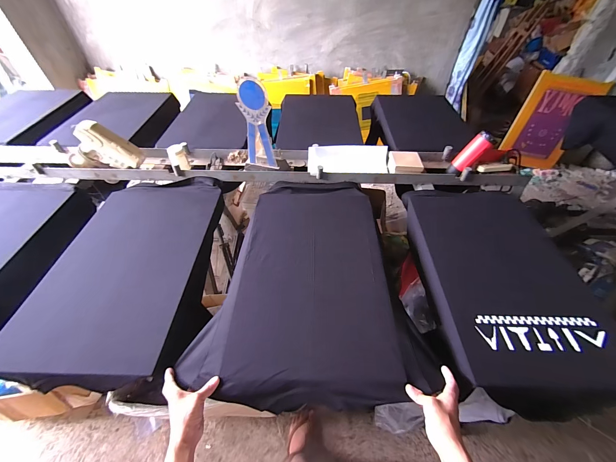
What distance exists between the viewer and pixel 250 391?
1.831ft

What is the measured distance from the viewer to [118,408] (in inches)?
42.08

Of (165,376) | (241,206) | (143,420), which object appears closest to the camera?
(165,376)

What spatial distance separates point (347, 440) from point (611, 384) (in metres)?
1.044

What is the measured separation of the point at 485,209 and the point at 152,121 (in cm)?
172.2

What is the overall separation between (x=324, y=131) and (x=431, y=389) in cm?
119.1

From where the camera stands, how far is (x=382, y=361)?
594 millimetres

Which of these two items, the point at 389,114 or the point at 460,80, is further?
the point at 460,80

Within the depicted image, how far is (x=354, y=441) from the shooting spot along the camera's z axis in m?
1.248

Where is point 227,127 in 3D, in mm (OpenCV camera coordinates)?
(-456, -587, 1482)

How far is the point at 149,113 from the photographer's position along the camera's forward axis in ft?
4.883

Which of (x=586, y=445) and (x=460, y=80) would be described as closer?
(x=586, y=445)

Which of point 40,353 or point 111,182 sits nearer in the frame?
point 40,353

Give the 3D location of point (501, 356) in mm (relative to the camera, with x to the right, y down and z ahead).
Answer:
(456, 297, 616)

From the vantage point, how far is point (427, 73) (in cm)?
233.6

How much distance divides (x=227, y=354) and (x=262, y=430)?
0.989 meters

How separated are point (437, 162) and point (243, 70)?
1957 millimetres

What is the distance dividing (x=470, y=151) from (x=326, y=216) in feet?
2.171

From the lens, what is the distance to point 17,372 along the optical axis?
1.962 ft

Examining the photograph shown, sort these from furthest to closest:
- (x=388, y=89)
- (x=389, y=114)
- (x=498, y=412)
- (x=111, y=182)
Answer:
(x=388, y=89) > (x=389, y=114) > (x=111, y=182) > (x=498, y=412)

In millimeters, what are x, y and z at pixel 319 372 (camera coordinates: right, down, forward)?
(27, 320, 590)

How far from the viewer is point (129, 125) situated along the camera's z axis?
1.369 metres

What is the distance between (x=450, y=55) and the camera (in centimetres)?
224.6
